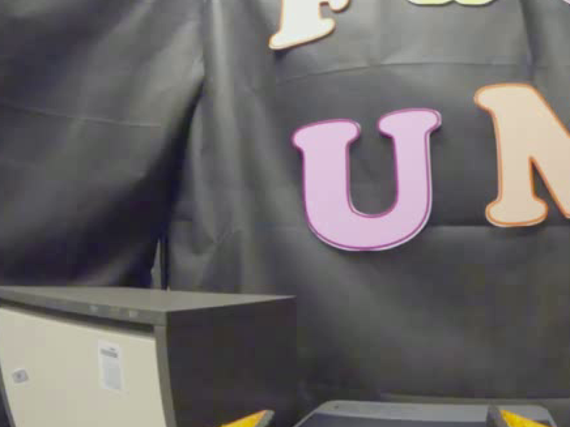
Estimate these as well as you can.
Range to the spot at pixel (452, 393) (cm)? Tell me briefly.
66.8 centimetres from the camera.

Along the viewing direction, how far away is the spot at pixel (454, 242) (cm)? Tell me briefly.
71.7 centimetres, roughly.

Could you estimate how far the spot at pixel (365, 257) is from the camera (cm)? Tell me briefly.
Close to 79.0 centimetres.

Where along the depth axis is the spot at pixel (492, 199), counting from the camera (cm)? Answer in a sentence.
I'd say 69.8 centimetres.

